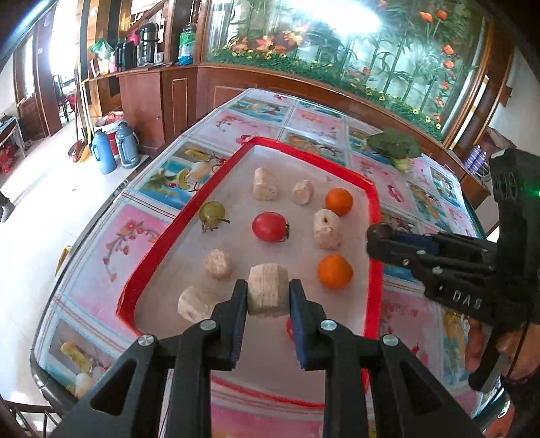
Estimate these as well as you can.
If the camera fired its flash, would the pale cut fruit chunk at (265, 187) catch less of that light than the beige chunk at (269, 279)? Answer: yes
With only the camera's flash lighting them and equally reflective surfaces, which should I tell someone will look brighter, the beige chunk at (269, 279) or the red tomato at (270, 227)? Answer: the beige chunk
